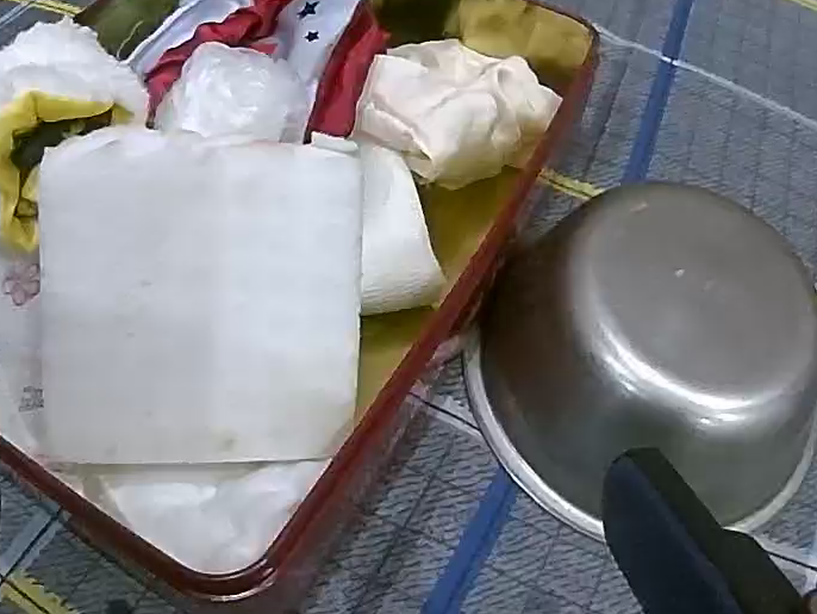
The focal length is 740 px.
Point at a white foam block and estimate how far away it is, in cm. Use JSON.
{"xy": [197, 265], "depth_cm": 15.4}
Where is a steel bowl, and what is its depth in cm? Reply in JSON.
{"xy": [660, 318], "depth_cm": 18.0}
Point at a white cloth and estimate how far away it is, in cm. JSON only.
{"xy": [455, 109], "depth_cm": 22.3}
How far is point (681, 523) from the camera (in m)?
0.08
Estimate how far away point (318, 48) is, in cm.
21.4
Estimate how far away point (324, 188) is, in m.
0.16
